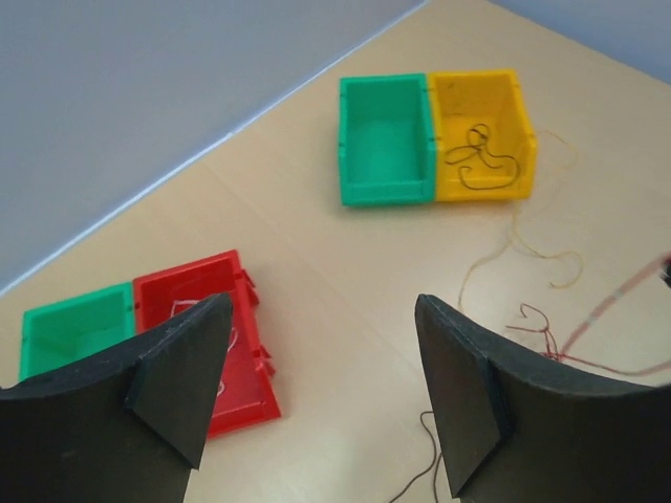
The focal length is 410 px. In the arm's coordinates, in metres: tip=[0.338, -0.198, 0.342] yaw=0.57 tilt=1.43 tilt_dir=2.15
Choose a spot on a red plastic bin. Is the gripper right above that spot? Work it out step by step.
Red plastic bin: at (245, 400)
Spot straight below the gripper: (365, 431)
Offset right in the image ≈ -0.130 m
Offset up in the image ≈ 0.032 m
Image right, in the arm's axes = (cos(yaw), sin(yaw)) = (cos(0.57), sin(0.57)) = (0.842, 0.540)
Image up, in the arm's axes = (-sin(yaw), cos(yaw)) = (-0.540, 0.842)
Move = offset right × image right + offset up × image up = -0.130 × (0.842, 0.540) + 0.032 × (-0.540, 0.842) = (-0.127, -0.043) m
New position = tip + move = (0.338, -0.198) + (-0.127, -0.043) = (0.211, -0.241) m
Distance to move = √((-0.127)² + (-0.043)²) = 0.134 m
Lined up (within 0.02 m)? 0.134 ≥ 0.02, so no
